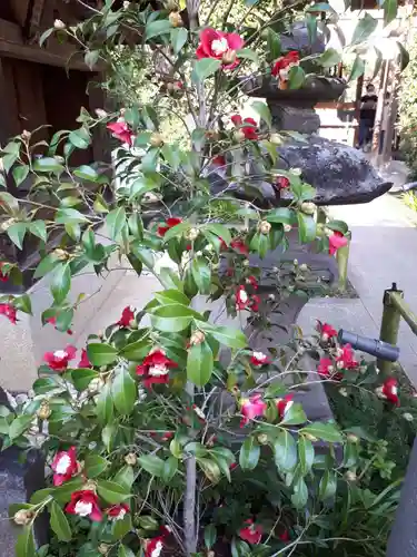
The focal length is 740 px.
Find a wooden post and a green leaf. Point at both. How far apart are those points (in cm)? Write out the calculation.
Wooden post: at (389, 328), depth ≈ 267.1 cm
Green leaf: at (225, 334), depth ≈ 122.2 cm
Offset across the image ≈ 63.0 cm
Depth offset = 267.1 - 122.2 = 144.9 cm
Straight-line distance = √(offset across the image² + depth offset²) = √(63.0² + 144.9²) = 158.0 cm
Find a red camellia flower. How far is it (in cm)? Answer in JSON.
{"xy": [219, 47], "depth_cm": 132.1}
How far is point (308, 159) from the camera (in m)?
1.852
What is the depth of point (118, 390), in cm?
124.3
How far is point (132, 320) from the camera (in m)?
1.548
